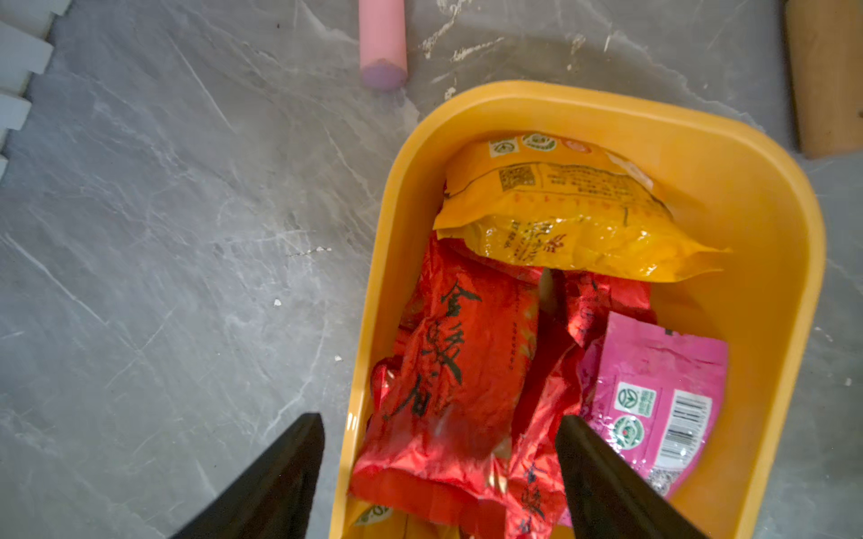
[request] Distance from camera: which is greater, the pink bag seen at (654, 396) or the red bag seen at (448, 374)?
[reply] pink bag
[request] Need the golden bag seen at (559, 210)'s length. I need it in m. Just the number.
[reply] 0.092
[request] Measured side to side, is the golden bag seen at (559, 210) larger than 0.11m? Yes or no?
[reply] No
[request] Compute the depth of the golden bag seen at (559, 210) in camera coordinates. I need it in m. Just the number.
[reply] 0.109
